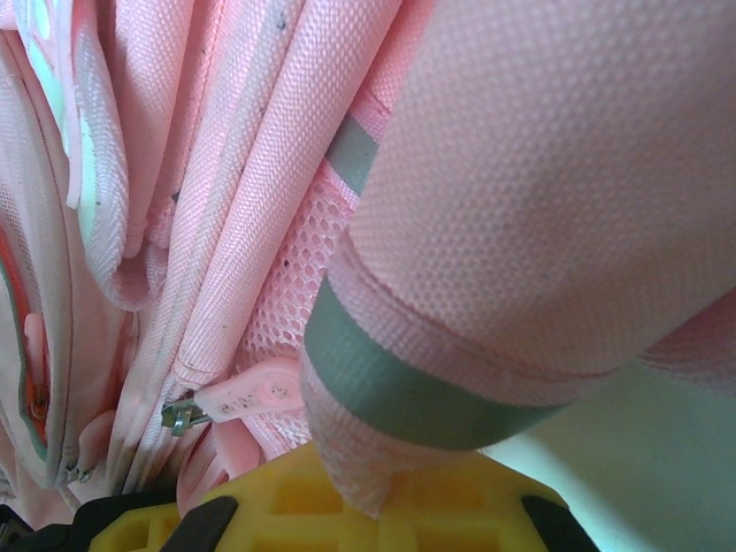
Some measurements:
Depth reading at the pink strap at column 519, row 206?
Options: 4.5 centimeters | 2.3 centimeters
4.5 centimeters

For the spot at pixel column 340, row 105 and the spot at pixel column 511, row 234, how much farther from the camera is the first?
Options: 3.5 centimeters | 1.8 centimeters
3.5 centimeters

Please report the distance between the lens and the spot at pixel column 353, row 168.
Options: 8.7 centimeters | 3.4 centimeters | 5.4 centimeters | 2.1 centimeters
8.7 centimeters

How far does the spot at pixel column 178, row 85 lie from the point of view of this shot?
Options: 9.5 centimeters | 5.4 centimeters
9.5 centimeters

